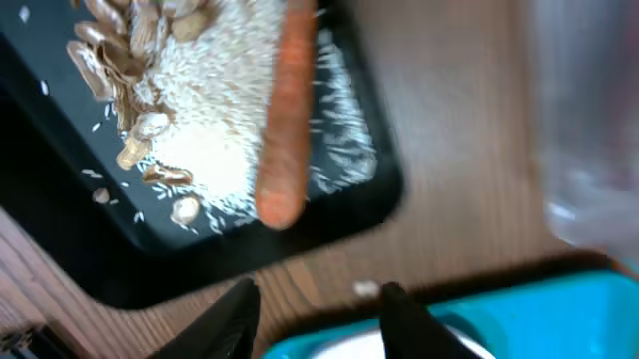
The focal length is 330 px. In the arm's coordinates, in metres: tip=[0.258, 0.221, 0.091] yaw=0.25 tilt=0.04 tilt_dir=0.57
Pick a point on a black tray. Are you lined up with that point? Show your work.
Black tray: at (60, 229)
Spot straight below the gripper: (312, 171)
Gap right in the image ≈ -0.136 m
Gap up in the image ≈ -0.029 m
Image right, in the arm's axes = (cos(yaw), sin(yaw)) = (cos(0.25), sin(0.25)) = (0.969, 0.247)
Image up, in the arm's axes = (-sin(yaw), cos(yaw)) = (-0.247, 0.969)
Move = gap right * image right + gap up * image up = -0.136 * (0.969, 0.247) + (-0.029) * (-0.247, 0.969) = (-0.125, -0.062) m
New position = tip + move = (0.258, 0.221) + (-0.125, -0.062) = (0.133, 0.159) m
Distance to move = sqrt((-0.125)^2 + (-0.062)^2) = 0.140 m
Lined up (within 0.02 m)? 0.140 >= 0.02, so no
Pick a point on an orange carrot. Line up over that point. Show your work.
Orange carrot: at (285, 131)
Spot straight below the gripper: (312, 171)
Gap right in the image ≈ -0.014 m
Gap up in the image ≈ 0.023 m
Image right, in the arm's axes = (cos(yaw), sin(yaw)) = (cos(0.25), sin(0.25)) = (0.969, 0.247)
Image up, in the arm's axes = (-sin(yaw), cos(yaw)) = (-0.247, 0.969)
Move = gap right * image right + gap up * image up = -0.014 * (0.969, 0.247) + 0.023 * (-0.247, 0.969) = (-0.019, 0.019) m
New position = tip + move = (0.258, 0.221) + (-0.019, 0.019) = (0.239, 0.240) m
Distance to move = sqrt((-0.019)^2 + 0.019^2) = 0.027 m
Lined up before the move (within 0.02 m)? 0.027 >= 0.02, so no
